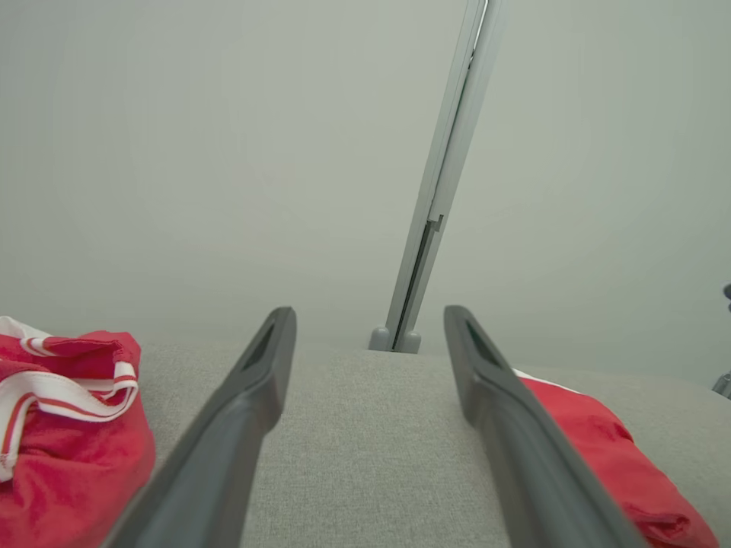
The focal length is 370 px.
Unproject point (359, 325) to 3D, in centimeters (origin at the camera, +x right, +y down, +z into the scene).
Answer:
(-1.1, 11.0, 79.4)

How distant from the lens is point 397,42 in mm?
614

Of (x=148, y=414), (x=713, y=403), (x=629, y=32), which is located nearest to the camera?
(x=148, y=414)

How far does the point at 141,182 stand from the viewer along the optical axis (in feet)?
2.069

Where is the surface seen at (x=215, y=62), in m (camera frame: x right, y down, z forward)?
(-0.229, -0.325, 0.586)

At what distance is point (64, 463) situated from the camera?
0.200 meters

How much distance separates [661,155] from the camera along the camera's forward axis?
73.5cm

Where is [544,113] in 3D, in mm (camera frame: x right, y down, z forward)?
(331, -297, 684)

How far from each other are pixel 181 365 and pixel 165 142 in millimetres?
414

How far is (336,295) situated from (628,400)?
51.7 centimetres

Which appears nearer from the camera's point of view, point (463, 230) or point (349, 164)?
point (349, 164)

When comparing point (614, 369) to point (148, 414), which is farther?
point (614, 369)

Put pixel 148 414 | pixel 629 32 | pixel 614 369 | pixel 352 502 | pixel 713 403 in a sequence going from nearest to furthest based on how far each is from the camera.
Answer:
pixel 352 502 < pixel 148 414 < pixel 713 403 < pixel 629 32 < pixel 614 369

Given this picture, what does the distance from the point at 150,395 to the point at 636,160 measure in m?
0.906

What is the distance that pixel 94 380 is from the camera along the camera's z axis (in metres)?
0.248

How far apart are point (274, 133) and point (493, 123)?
1.279ft

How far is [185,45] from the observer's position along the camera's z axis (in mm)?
572

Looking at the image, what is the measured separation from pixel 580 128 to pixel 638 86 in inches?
5.20

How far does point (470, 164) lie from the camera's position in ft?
2.310

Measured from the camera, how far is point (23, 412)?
0.212 meters

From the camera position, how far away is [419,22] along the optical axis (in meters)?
0.609

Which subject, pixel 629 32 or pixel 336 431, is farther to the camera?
pixel 629 32

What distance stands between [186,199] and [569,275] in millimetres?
788
